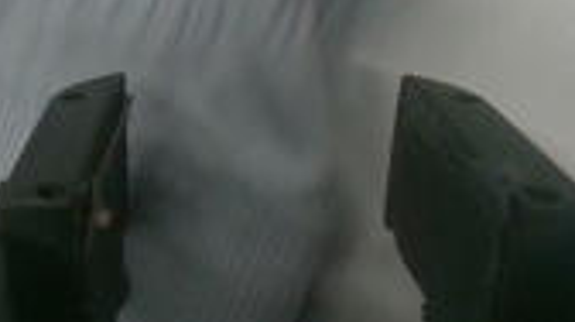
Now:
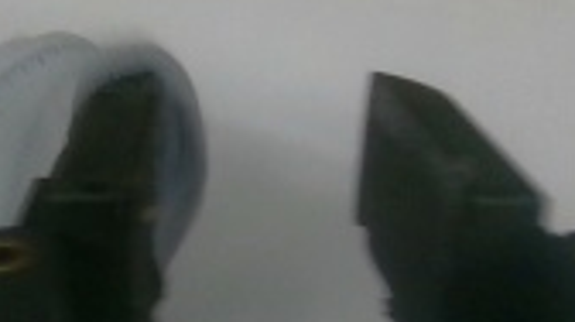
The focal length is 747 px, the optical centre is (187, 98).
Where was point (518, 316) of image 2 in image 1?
on the gripper
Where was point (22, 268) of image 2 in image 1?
on the gripper
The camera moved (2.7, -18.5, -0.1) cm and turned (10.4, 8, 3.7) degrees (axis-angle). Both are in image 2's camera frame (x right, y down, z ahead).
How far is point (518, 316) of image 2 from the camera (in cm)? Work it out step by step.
In image 1: it moves with the camera, so can't triangulate
Depth ≈ 7.5 cm
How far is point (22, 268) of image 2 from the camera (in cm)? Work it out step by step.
In image 1: it moves with the camera, so can't triangulate
Depth ≈ 6.8 cm
